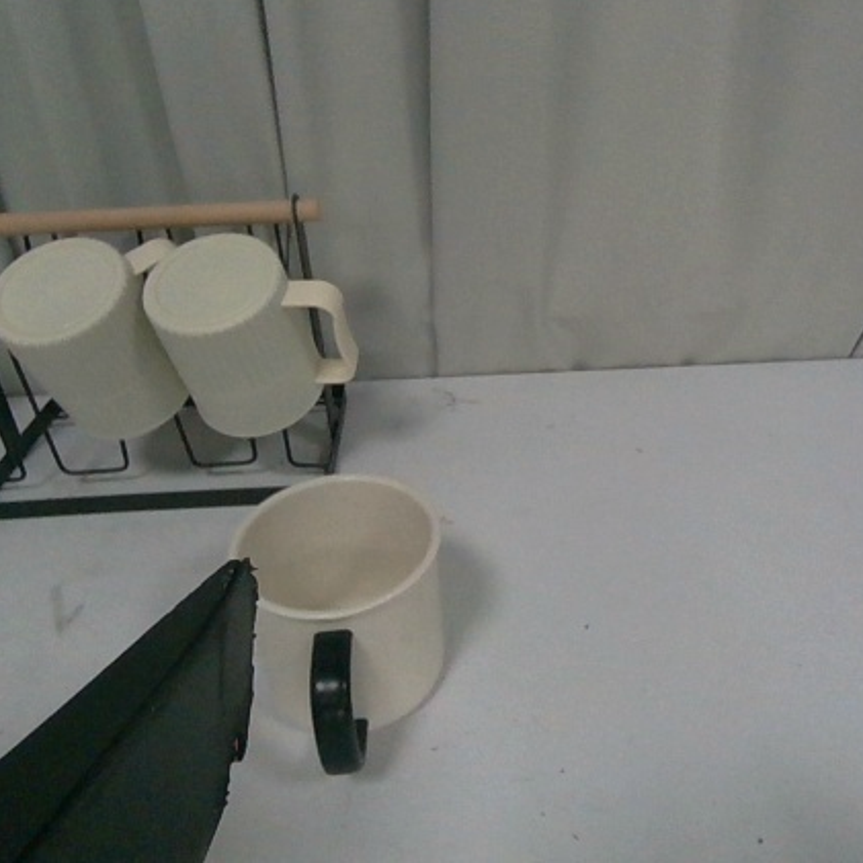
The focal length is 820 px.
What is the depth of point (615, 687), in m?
0.402
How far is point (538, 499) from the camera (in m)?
0.532
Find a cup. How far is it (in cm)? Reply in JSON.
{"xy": [339, 550], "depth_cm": 43.1}
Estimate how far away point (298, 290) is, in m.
0.446
